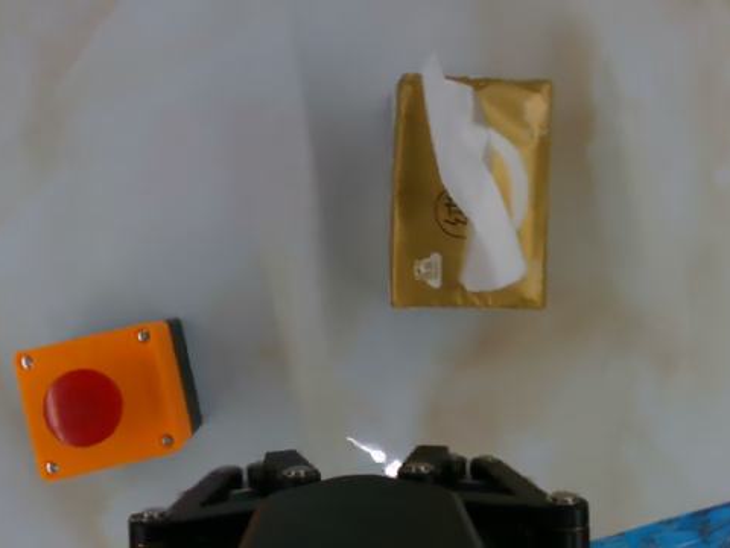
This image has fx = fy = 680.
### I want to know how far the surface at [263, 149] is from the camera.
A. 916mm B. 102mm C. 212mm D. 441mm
D. 441mm

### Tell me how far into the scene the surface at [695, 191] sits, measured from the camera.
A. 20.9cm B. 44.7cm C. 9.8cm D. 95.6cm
B. 44.7cm

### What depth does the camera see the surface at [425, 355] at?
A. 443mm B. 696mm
A. 443mm

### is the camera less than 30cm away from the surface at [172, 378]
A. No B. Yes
A. No

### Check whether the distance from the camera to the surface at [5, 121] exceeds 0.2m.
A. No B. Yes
B. Yes

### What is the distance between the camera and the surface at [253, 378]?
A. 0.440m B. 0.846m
A. 0.440m

